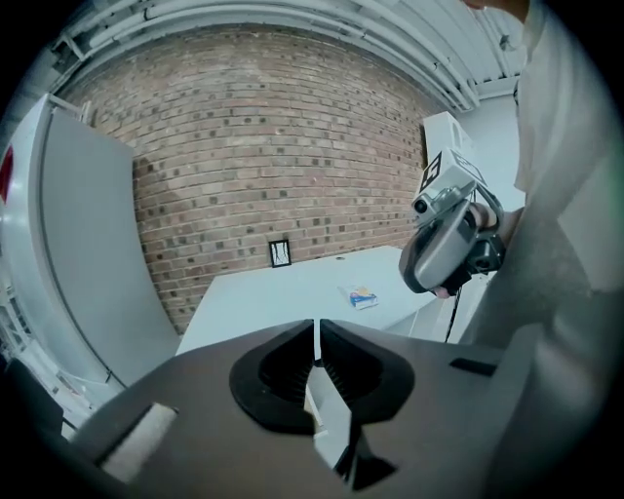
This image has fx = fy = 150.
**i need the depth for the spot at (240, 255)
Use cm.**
about 77.5 centimetres

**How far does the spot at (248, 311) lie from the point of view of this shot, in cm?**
about 47.5 centimetres

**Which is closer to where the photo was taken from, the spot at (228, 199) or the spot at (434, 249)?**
the spot at (434, 249)

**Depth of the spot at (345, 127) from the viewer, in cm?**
about 80.2 centimetres

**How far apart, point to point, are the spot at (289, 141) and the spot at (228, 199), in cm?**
about 46.0 centimetres

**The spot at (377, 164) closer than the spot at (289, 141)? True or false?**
false

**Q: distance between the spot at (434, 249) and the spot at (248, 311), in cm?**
about 54.7 centimetres

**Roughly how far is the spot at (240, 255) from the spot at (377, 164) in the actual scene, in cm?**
about 112.4 centimetres

